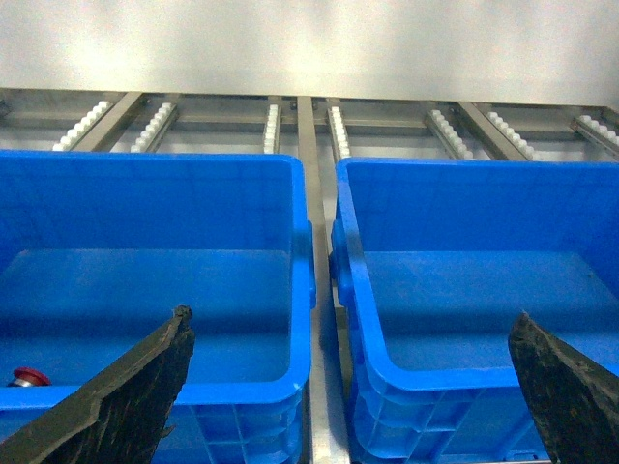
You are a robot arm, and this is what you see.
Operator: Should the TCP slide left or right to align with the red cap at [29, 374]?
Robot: Left
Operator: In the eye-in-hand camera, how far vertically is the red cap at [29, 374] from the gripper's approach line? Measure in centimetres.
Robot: Down 25.1 cm
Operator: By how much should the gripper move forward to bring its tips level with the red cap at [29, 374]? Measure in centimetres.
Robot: 19.6 cm
